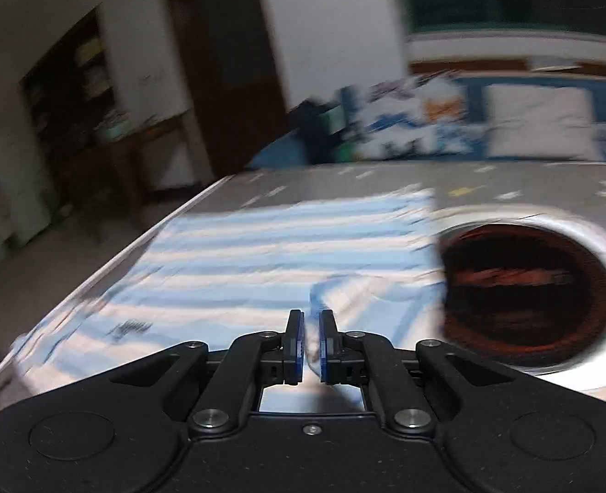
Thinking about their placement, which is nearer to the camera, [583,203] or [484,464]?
[484,464]

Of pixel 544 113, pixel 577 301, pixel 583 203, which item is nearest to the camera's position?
pixel 577 301

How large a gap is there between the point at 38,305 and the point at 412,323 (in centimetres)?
186.0

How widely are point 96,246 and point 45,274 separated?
1.267 feet

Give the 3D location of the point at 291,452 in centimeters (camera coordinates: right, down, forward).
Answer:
(-0.2, 3.5, 5.1)

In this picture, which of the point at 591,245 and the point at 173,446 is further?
the point at 591,245

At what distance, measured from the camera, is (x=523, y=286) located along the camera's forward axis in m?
0.195

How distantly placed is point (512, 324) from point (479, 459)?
0.163 meters

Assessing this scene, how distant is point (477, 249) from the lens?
23.3 centimetres

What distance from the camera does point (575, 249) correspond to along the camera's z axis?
206 millimetres

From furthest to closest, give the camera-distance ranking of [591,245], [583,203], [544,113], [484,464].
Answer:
[544,113] > [583,203] > [591,245] > [484,464]

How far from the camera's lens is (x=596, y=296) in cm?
16.7

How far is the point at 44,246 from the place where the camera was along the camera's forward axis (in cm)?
183.1

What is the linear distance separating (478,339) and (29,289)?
2115 mm

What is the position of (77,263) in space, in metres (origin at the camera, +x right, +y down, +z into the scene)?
(-1.229, 0.100, 1.571)

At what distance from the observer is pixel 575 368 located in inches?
5.44

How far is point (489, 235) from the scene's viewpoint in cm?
24.3

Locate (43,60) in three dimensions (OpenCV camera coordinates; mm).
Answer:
(-2430, -1689, 2127)

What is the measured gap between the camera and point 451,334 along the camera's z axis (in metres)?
0.181

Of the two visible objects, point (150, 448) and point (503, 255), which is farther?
point (503, 255)

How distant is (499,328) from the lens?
0.176 metres

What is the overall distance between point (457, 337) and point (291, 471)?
161mm

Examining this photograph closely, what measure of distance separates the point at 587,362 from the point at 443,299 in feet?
0.344
